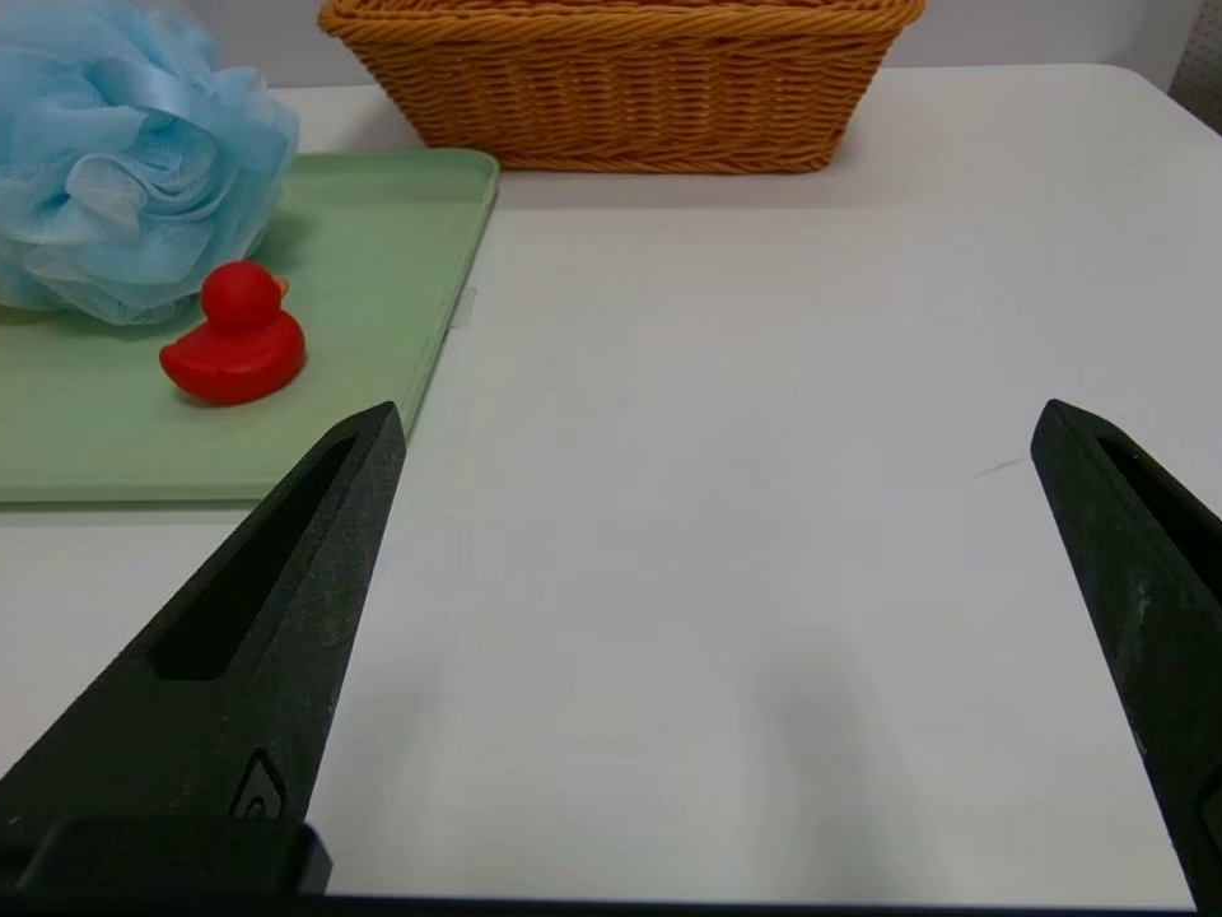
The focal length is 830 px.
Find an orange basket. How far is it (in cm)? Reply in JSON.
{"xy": [619, 82], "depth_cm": 40.3}
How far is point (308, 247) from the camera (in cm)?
39.6
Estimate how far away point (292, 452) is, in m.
0.284
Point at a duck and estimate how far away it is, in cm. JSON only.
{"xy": [232, 341], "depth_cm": 29.7}
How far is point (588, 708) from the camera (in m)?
0.208
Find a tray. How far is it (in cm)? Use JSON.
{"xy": [77, 447], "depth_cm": 29.1}
